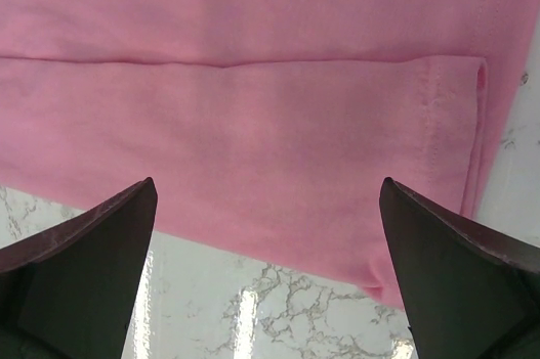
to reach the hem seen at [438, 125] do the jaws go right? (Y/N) Y
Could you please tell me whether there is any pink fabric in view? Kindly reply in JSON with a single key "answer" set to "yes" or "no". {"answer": "yes"}
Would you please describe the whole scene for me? A piece of pink fabric, partly folded over itself, lies on a white surface with grey marble-like veining. Two dark gripper fingers reach in from the lower left and lower right corners. Bright reflections shine on the surface near the bottom of the photo.
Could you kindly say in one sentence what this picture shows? The picture shows a folded pink cloth on a shiny, marble-patterned surface, with two dark gripper fingers at the lower corners.
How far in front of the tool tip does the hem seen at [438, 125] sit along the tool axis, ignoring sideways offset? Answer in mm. 41 millimeters
